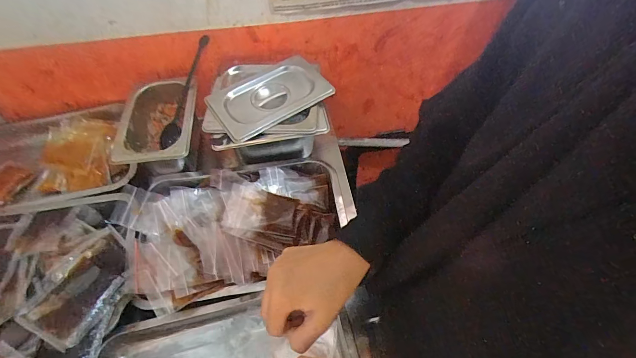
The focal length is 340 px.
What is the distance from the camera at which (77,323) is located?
372mm

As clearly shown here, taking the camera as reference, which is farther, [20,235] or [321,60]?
[321,60]

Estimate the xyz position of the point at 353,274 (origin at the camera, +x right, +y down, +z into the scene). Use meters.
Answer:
(0.031, 0.084, 0.298)

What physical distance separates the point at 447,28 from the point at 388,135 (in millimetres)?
262

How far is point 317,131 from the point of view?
502 millimetres

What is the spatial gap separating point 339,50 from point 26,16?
469 millimetres

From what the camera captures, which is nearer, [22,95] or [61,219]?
[61,219]

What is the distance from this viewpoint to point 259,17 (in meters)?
0.541

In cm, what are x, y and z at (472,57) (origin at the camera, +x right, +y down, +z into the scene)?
(31.4, -24.6, 68.7)

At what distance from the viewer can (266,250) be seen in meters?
0.443

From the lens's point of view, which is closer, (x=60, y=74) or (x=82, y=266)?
(x=82, y=266)

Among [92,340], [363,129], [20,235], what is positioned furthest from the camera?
[363,129]

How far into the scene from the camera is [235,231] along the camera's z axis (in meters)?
0.439

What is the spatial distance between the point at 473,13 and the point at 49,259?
0.757 meters

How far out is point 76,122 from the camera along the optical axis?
0.577 m

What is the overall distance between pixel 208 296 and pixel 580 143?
0.427 m

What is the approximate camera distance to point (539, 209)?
0.314m

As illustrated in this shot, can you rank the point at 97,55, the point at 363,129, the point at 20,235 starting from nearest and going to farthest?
the point at 20,235 → the point at 97,55 → the point at 363,129

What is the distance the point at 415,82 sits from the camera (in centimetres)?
71.6

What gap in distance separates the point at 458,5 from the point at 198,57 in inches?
18.11

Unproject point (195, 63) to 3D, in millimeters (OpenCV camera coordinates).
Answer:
(-210, -197, 578)

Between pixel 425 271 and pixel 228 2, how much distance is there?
1.523 feet

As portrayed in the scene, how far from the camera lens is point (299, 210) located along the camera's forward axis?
47.7 cm
